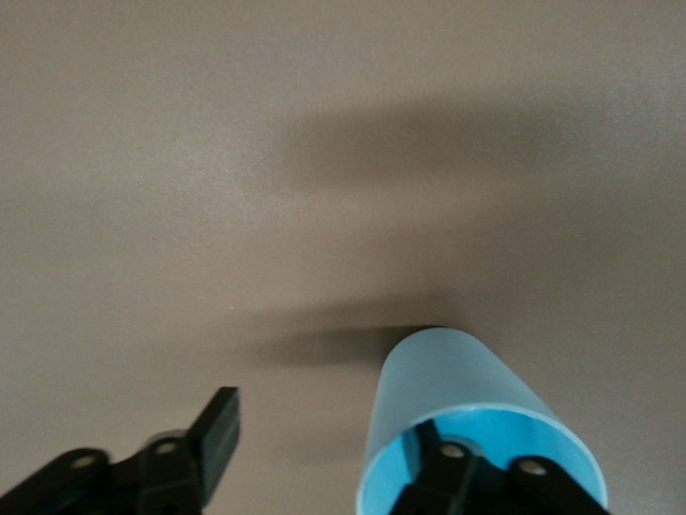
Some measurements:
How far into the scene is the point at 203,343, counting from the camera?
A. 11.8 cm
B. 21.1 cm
B. 21.1 cm
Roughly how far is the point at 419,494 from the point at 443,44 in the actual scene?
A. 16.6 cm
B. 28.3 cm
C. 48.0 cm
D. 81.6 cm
A. 16.6 cm
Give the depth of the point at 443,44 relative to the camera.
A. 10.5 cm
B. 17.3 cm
B. 17.3 cm
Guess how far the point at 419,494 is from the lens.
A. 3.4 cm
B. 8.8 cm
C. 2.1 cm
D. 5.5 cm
B. 8.8 cm
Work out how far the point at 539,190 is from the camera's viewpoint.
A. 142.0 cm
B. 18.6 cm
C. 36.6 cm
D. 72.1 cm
B. 18.6 cm
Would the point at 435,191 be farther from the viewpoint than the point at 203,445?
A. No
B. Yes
B. Yes
